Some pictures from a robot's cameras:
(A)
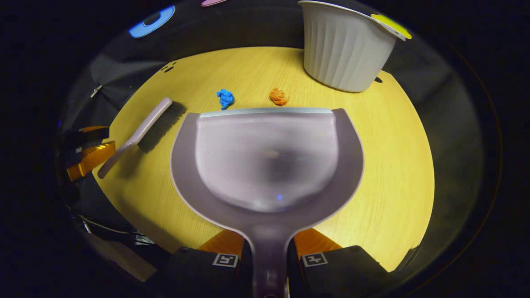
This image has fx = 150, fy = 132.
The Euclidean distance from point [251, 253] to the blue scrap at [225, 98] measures 26.3 cm.
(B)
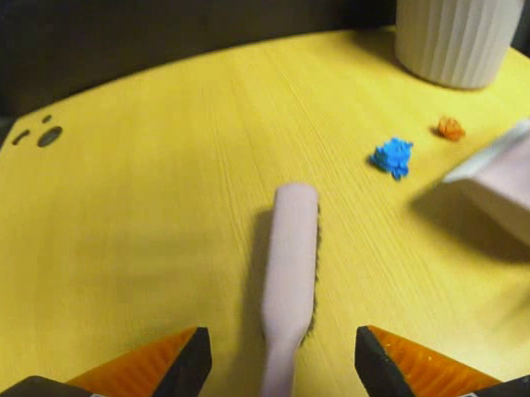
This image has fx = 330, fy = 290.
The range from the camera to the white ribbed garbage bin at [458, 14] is 29.0 cm.
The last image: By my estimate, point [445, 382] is 8.3 cm from the camera.
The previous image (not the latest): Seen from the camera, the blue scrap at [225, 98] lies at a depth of 24.5 cm.
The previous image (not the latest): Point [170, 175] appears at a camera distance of 20.4 cm.
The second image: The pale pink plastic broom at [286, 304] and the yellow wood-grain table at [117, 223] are 22.2 cm apart.
